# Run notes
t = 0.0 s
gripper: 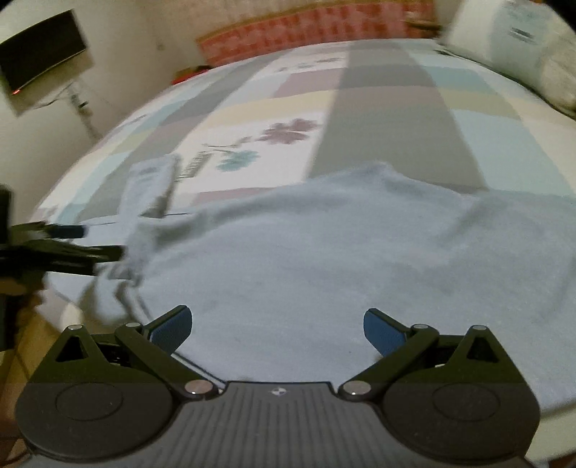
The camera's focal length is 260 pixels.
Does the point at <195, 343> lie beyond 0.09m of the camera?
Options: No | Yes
Yes
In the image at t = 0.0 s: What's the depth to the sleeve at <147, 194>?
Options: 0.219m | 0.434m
0.434m
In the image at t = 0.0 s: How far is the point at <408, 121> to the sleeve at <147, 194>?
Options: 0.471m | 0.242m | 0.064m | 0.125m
0.471m
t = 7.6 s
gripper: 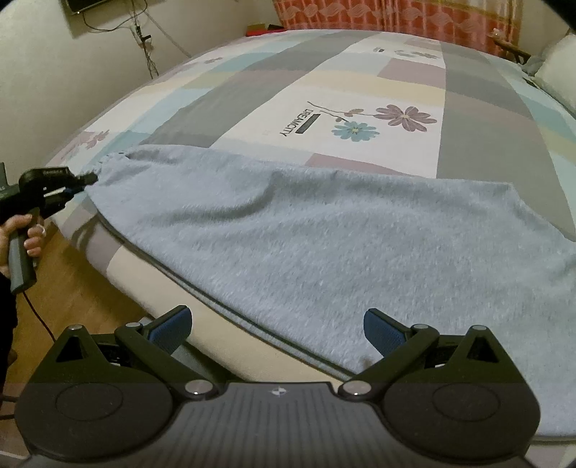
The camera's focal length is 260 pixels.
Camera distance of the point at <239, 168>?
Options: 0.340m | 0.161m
0.340m
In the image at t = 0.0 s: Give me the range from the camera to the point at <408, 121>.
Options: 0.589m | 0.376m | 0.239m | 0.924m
0.376m
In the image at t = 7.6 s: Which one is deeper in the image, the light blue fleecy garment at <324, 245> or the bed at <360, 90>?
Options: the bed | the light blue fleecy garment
the bed
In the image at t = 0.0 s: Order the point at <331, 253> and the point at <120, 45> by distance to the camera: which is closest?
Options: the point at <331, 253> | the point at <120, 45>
the point at <331, 253>
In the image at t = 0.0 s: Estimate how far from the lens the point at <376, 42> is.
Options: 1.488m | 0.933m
0.933m
